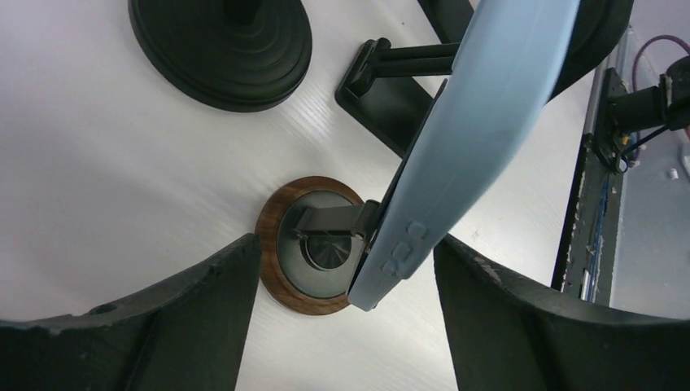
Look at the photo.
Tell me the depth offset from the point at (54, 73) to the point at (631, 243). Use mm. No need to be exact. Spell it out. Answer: three hundred eighty millimetres
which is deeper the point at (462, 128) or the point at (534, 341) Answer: the point at (534, 341)
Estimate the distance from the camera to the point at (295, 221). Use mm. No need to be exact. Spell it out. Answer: two hundred twenty-five millimetres
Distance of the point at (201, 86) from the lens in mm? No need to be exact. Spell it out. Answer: two hundred four millimetres
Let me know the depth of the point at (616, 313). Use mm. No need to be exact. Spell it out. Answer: sixty-eight millimetres
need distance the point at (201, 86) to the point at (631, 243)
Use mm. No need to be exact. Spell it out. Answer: six hundred fifty-four millimetres
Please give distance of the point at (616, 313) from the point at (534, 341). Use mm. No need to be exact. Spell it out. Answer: seventeen millimetres
